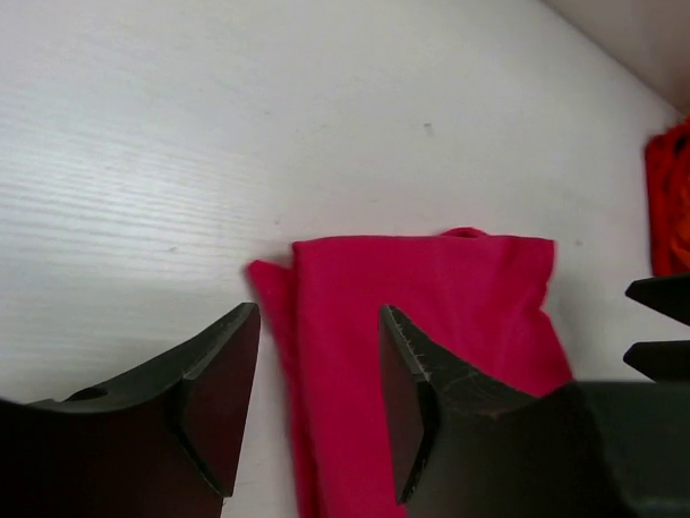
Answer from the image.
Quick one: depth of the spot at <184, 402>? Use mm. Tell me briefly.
Around 77 mm.
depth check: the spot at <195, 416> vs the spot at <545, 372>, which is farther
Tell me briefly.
The spot at <545, 372>, I'd say.
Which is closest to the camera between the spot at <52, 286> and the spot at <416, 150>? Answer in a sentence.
The spot at <52, 286> is the nearer one.
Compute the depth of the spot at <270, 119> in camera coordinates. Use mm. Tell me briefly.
246 mm, roughly.
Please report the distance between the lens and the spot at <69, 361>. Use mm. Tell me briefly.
182 mm or so.
